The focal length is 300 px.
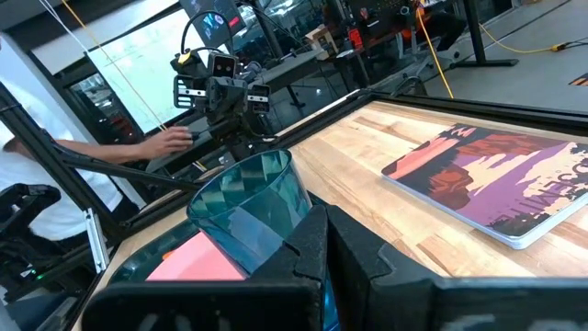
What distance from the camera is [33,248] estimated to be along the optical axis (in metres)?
0.727

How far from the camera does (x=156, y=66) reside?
3.051 meters

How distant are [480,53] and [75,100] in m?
4.387

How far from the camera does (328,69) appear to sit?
3043mm

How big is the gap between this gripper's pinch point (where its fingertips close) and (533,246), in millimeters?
237

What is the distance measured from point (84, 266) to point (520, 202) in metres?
0.904

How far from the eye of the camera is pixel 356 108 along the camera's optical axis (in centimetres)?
78.3

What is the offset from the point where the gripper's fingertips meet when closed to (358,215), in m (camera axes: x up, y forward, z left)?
(-0.046, 0.285, -0.068)

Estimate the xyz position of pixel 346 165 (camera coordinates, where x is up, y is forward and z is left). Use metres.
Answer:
(0.001, 0.533, -0.084)

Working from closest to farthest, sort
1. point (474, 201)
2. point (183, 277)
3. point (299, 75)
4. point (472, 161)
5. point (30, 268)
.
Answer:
point (474, 201), point (472, 161), point (183, 277), point (30, 268), point (299, 75)

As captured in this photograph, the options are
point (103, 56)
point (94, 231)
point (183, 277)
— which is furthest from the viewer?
point (103, 56)

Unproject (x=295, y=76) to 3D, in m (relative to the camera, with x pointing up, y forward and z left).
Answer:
(0.340, 1.127, 0.016)

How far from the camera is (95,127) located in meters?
3.322

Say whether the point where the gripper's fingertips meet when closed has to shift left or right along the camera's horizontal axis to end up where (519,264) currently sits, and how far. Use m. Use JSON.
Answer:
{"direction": "right", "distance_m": 0.169}

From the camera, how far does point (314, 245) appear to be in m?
0.073

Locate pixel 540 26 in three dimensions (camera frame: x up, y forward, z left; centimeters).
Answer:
(152.4, 320.1, -261.5)

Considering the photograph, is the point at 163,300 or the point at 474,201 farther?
the point at 474,201

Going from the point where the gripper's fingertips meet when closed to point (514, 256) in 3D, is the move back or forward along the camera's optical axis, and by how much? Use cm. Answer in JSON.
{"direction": "forward", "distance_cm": 13.9}

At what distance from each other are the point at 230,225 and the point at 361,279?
121mm

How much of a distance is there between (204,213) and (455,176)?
0.299 m

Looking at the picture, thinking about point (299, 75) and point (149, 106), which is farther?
point (149, 106)

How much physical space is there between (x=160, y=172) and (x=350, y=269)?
3.616ft

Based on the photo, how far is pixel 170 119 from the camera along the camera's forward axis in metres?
3.224

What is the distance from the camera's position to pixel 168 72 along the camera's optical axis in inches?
122.02

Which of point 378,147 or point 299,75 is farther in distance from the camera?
point 299,75

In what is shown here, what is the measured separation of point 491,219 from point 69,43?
13.510 ft

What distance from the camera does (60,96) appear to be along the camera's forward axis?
10.454 ft
